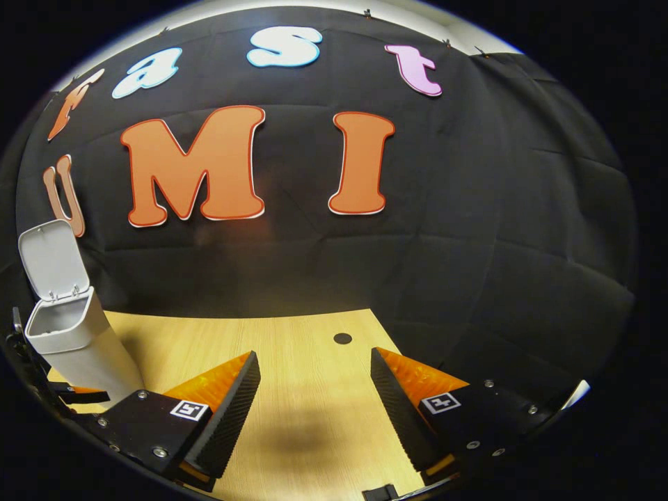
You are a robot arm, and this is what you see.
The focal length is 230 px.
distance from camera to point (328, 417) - 302 millimetres.
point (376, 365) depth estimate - 133 millimetres.
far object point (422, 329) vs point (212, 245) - Point (422, 329).
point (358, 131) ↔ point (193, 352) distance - 718 millimetres.
